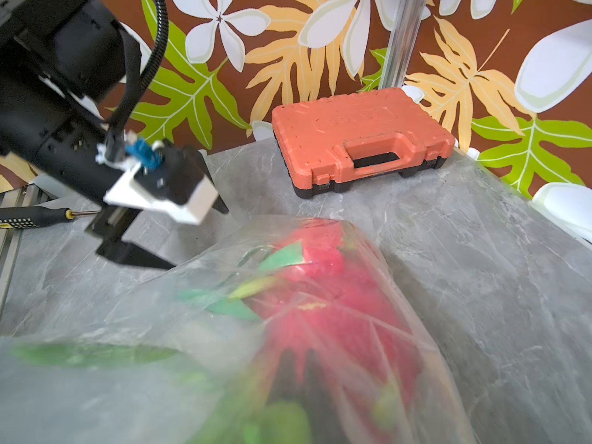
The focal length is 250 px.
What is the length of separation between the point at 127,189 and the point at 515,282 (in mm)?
427

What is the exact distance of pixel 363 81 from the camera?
57.9 centimetres

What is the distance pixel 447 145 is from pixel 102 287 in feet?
1.72

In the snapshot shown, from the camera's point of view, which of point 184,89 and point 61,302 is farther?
point 184,89

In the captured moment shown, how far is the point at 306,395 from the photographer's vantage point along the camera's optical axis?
0.22m

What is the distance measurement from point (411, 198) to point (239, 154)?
0.31 metres

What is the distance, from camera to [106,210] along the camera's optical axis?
21.0 centimetres

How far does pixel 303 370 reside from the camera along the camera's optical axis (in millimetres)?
255

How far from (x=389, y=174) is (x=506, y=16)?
0.885 feet

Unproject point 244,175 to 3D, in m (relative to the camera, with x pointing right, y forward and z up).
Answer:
(-0.089, 0.433, 0.076)

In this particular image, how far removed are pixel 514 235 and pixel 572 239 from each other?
76mm

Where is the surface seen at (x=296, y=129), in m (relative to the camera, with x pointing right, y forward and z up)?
(0.000, 0.414, 0.143)

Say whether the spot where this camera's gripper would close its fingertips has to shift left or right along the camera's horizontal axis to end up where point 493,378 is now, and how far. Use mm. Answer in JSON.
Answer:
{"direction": "right", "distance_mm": 196}

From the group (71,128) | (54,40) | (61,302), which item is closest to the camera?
(54,40)

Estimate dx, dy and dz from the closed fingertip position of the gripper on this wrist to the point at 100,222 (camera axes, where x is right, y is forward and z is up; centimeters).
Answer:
(-16.2, 11.0, 5.0)

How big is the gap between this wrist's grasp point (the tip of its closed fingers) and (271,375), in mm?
190

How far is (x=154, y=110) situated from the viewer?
0.43m

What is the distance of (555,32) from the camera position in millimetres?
330

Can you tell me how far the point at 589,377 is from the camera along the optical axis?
24.6cm

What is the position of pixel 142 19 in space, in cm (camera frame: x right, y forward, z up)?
(-21.2, 34.2, 26.0)

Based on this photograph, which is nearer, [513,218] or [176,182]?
[176,182]

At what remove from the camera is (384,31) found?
1.694ft

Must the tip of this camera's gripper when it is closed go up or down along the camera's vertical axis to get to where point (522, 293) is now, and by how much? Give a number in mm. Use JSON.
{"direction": "down", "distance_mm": 30}

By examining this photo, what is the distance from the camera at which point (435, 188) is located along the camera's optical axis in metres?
0.41

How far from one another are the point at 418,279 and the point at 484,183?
0.23 m

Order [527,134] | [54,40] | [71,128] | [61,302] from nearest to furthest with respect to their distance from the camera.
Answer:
[54,40]
[71,128]
[61,302]
[527,134]

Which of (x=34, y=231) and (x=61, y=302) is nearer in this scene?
(x=61, y=302)
